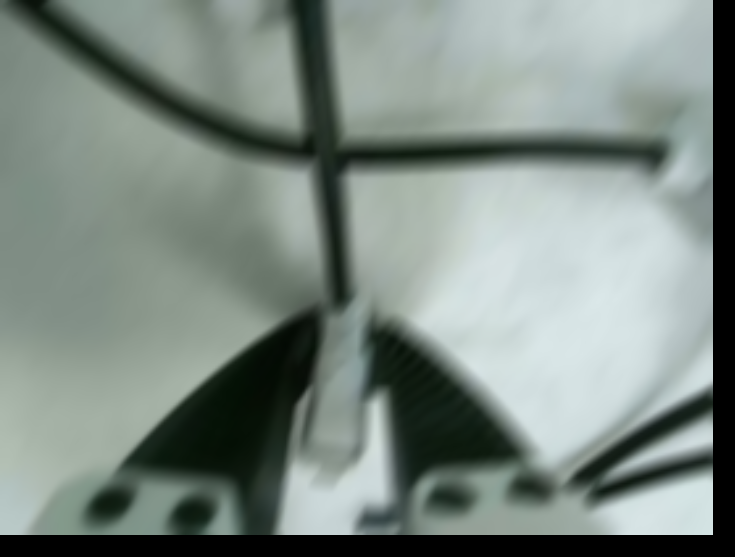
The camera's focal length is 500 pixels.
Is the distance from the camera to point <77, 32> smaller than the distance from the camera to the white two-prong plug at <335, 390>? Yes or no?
Yes.

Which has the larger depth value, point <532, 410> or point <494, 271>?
Point <532, 410>.

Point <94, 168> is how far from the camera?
104 mm.

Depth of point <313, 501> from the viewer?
157 mm.

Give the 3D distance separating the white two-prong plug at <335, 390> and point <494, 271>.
44 mm.

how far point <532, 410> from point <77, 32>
133 mm.

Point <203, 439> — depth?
85 mm.

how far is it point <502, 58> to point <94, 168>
82 mm.

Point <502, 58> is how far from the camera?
91 mm.

